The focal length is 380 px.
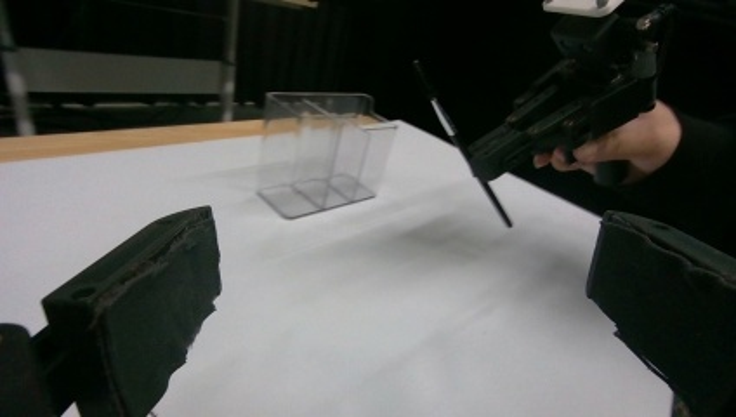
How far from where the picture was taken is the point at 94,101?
1.866m

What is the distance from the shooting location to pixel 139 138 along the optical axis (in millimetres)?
464

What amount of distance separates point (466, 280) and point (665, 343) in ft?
0.904

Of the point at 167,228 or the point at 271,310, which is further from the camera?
the point at 271,310

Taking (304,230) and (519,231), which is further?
(519,231)

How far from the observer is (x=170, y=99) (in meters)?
2.116

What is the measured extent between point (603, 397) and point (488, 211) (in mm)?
255

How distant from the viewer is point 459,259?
36.8 cm

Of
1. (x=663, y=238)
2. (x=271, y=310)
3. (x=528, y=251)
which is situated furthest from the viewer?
(x=528, y=251)

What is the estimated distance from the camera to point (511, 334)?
0.966 feet

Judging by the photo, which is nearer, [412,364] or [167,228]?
[167,228]

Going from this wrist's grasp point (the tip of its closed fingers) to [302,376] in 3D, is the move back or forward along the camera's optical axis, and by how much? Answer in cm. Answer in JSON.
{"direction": "forward", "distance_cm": 10.7}

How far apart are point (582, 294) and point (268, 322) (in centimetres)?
30.3

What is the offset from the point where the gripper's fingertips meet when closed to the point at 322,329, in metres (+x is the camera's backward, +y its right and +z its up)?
(-0.141, -0.041, -0.074)

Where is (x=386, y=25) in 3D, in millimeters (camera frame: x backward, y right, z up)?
(-1404, 68, 688)

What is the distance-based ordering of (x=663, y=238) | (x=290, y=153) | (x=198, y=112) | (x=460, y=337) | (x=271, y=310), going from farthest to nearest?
(x=198, y=112)
(x=290, y=153)
(x=460, y=337)
(x=271, y=310)
(x=663, y=238)

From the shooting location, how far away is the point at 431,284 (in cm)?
32.5

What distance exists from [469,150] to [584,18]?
111 mm

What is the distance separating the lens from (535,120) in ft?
0.931

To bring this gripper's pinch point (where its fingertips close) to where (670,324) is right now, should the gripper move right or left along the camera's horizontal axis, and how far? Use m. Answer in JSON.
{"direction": "right", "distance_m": 0.047}

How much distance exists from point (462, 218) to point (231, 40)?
5.231 feet

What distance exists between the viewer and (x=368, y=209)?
0.409 metres

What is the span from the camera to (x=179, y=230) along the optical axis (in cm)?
7.6

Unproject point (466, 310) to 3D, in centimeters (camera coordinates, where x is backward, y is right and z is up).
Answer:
(-30.7, 8.0, -8.2)

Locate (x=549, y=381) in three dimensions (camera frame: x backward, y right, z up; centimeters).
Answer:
(-26.3, 12.7, -12.1)

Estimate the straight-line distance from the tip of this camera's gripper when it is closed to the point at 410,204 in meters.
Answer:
0.333

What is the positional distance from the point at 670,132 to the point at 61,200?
0.468 meters
